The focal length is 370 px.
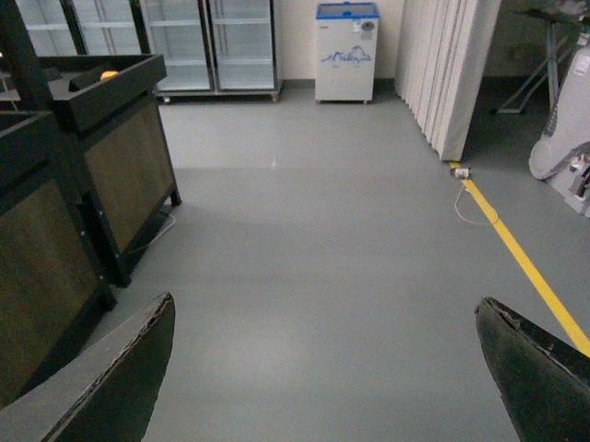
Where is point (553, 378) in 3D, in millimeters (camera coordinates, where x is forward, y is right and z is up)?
(73, 52, -31)

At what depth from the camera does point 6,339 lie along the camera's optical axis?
2.803 ft

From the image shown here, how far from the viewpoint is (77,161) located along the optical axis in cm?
109.0

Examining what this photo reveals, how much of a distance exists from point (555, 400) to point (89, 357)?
3.69 inches

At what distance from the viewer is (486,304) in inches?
3.80

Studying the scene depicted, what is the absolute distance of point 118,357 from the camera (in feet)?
0.24

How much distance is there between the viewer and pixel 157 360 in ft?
0.29

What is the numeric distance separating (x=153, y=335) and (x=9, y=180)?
100.7cm

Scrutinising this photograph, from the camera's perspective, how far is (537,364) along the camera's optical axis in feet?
0.25

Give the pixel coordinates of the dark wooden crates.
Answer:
[100,156]

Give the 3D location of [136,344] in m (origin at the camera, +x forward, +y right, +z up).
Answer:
(0.078, -0.034, -0.025)

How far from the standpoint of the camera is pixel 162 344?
9.0cm

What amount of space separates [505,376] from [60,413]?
93 millimetres

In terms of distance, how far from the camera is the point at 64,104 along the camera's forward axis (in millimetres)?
1020
